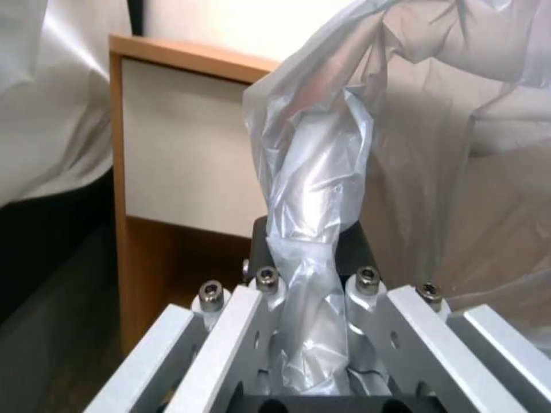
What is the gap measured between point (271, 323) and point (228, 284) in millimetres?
574

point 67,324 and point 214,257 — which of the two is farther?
point 214,257

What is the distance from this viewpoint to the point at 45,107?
0.955 feet

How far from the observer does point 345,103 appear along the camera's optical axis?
11.7 cm

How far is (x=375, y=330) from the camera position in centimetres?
9.3

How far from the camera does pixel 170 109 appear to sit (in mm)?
318

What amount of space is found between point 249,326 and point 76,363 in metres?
0.567

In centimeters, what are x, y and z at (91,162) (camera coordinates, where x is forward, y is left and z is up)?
(37.7, 25.0, 4.7)

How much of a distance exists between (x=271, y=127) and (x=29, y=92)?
0.929ft

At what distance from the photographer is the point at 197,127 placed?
0.325 meters

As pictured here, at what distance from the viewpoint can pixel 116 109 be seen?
31.7 centimetres

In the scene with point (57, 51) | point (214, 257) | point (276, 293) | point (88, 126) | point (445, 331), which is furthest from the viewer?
point (214, 257)

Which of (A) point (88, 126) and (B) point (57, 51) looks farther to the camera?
(A) point (88, 126)

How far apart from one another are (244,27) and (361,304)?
1.932 ft

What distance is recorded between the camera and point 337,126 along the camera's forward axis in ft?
0.384

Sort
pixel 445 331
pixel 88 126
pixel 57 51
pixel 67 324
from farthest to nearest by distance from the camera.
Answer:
pixel 67 324
pixel 88 126
pixel 57 51
pixel 445 331

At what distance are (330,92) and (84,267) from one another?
550 mm

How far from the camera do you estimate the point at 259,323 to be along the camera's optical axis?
88 millimetres

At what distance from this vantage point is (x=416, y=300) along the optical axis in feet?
0.269

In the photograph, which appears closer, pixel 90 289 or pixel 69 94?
pixel 69 94

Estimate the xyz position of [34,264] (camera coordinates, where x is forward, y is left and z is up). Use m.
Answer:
(0.334, 0.290, -0.051)

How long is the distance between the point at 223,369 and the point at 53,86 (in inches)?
13.78

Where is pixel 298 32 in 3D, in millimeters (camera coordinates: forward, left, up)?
(592, -48, 279)
